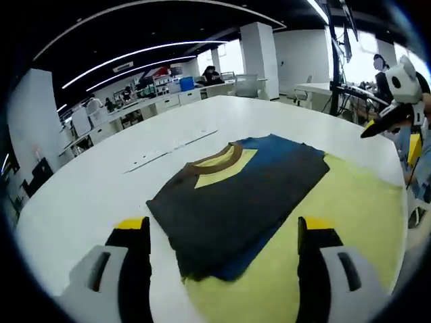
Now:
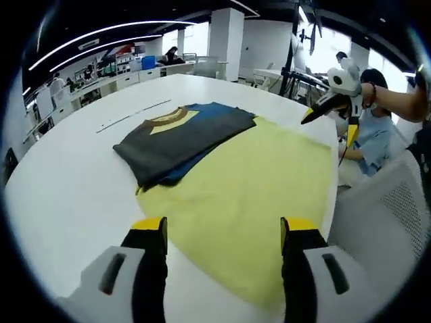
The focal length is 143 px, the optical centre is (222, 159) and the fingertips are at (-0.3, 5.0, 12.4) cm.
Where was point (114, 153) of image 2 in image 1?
[147, 212]
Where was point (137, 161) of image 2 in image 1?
[178, 233]
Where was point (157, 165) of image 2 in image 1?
[208, 243]
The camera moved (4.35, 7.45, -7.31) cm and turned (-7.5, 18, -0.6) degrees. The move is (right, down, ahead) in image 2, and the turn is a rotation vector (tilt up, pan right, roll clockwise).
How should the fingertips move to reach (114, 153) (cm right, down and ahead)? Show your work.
Match in image 1: (147, 212)
Lens distortion: too large to triangulate
Estimated depth ≈ 24.1 cm
Right of the camera ≈ -23.1 cm
Down from the camera ≈ -1.3 cm
Offset = (right, down, depth) − fingertips = (-23.1, -1.3, 24.1) − (-0.3, 5.0, 12.4) = (-22.8, -6.3, 11.7) cm
If I closed now, would that point be between the fingertips? no
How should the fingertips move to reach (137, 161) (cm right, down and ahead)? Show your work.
Match in image 1: (178, 233)
Lens distortion: too large to triangulate
Estimated depth ≈ 22.0 cm
Right of the camera ≈ -15.0 cm
Down from the camera ≈ 0.3 cm
Offset = (right, down, depth) − fingertips = (-15.0, 0.3, 22.0) − (-0.3, 5.0, 12.4) = (-14.7, -4.7, 9.6) cm
If I closed now, would that point be between the fingertips? no
